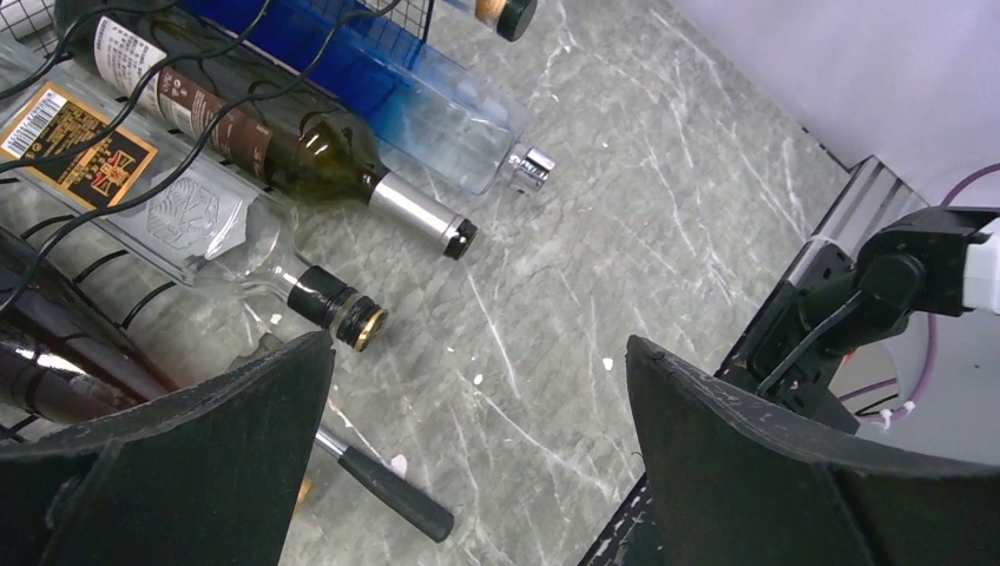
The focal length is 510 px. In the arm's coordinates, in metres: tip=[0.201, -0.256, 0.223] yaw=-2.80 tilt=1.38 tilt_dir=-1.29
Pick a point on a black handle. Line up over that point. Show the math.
Black handle: at (394, 489)
Where the gripper would land: (387, 454)
Error right in the image ≈ 0.006 m
Error up in the image ≈ -0.022 m
Image right, in the arm's axes = (cos(yaw), sin(yaw)) = (cos(-2.80), sin(-2.80)) = (-0.942, -0.335)
Image up, in the arm's axes = (-sin(yaw), cos(yaw)) = (0.335, -0.942)
Move = error right × image right + error up × image up = 0.006 × (-0.942, -0.335) + (-0.022) × (0.335, -0.942) = (-0.013, 0.019) m
Goal = tip + move = (0.201, -0.256) + (-0.013, 0.019) = (0.188, -0.237) m
Length of the move = √((-0.013)² + 0.019²) = 0.023 m
Lined up before the move (within 0.02 m)? 0.023 ≥ 0.02, so no
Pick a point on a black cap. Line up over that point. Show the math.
Black cap: at (508, 24)
Where the gripper would land: (387, 454)
Error right in the image ≈ 0.022 m
Error up in the image ≈ 0.202 m
Image right, in the arm's axes = (cos(yaw), sin(yaw)) = (cos(-2.80), sin(-2.80)) = (-0.942, -0.335)
Image up, in the arm's axes = (-sin(yaw), cos(yaw)) = (0.335, -0.942)
Move = error right × image right + error up × image up = 0.022 × (-0.942, -0.335) + 0.202 × (0.335, -0.942) = (0.047, -0.198) m
Goal = tip + move = (0.201, -0.256) + (0.047, -0.198) = (0.248, -0.454) m
Length of the move = √(0.047² + (-0.198)²) = 0.204 m
Lined up before the move (within 0.02 m)? 0.204 ≥ 0.02, so no
